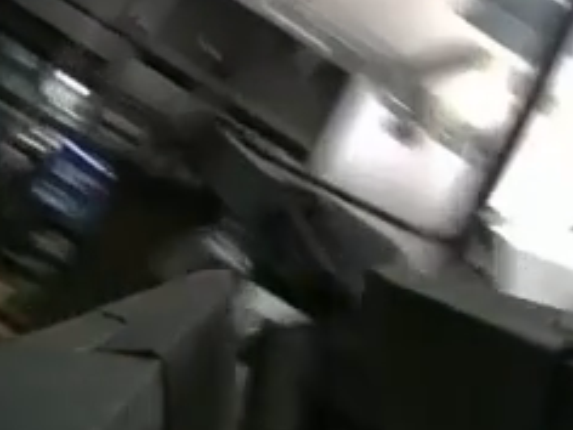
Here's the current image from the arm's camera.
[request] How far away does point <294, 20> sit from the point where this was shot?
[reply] I'd say 14 feet.
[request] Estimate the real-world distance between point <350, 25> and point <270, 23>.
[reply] It's about 2 feet.
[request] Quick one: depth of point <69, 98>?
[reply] It's 14 feet away.
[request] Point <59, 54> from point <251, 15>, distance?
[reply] roughly 4 feet
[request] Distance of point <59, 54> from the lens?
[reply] Estimated at 14 feet.
